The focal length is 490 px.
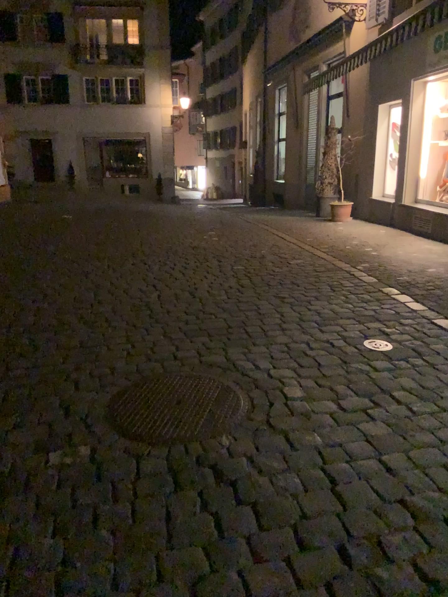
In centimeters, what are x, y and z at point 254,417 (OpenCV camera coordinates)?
(15, 62, 244)

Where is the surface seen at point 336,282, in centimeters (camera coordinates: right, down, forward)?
(114, -10, 496)

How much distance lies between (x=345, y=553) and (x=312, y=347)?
1.78 meters

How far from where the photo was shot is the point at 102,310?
161 inches

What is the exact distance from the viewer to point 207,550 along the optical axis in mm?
1679

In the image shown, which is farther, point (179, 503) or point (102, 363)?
point (102, 363)

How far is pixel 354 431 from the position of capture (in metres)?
2.35

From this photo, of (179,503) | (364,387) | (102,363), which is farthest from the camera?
(102,363)

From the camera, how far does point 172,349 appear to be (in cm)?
327

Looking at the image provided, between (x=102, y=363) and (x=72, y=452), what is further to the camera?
(x=102, y=363)

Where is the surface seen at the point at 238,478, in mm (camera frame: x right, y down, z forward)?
(61, 754, 1997)

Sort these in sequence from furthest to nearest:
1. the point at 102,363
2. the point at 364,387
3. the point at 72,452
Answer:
the point at 102,363 → the point at 364,387 → the point at 72,452

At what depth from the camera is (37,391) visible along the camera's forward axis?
8.84 feet

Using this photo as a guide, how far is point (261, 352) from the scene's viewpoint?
3.25m

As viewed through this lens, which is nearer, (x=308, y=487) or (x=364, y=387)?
(x=308, y=487)

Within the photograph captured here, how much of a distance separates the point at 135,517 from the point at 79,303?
2.73 m

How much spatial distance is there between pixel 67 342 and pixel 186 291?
5.02 feet

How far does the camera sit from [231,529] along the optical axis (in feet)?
5.78

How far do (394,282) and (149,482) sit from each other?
3.64m

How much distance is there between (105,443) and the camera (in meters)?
2.23

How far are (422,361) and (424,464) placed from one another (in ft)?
3.84

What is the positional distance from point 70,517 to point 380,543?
1.10 m

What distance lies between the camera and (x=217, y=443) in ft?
7.29
